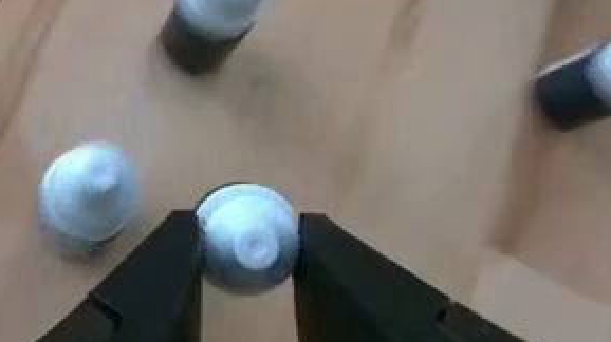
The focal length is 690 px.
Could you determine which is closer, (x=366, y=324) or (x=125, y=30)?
(x=366, y=324)

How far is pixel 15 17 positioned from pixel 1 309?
7.0 centimetres

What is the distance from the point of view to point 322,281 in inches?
3.49

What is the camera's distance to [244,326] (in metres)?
0.164

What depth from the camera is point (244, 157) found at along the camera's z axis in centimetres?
17.3

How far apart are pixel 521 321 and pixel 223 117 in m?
0.095

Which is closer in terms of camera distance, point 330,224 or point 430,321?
point 430,321

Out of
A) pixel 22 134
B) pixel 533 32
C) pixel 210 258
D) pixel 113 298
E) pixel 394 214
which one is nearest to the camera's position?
pixel 113 298

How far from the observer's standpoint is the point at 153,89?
0.167 m

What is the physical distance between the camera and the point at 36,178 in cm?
15.2

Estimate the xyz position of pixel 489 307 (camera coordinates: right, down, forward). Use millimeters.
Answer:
(47, 35, 190)

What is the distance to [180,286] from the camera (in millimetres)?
78

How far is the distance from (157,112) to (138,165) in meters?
0.014

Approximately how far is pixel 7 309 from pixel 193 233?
7.3cm

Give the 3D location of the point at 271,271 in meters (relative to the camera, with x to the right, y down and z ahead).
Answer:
(-0.005, 0.014, 0.100)

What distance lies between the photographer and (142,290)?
0.076 meters

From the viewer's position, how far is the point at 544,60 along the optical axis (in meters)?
0.211

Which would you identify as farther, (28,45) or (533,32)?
(533,32)

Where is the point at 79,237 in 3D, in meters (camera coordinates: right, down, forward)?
(-0.041, 0.012, 0.119)

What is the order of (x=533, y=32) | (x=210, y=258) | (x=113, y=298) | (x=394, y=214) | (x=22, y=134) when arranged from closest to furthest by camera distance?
(x=113, y=298)
(x=210, y=258)
(x=22, y=134)
(x=394, y=214)
(x=533, y=32)

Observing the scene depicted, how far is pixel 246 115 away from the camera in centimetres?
17.6

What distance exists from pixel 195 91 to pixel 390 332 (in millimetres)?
112
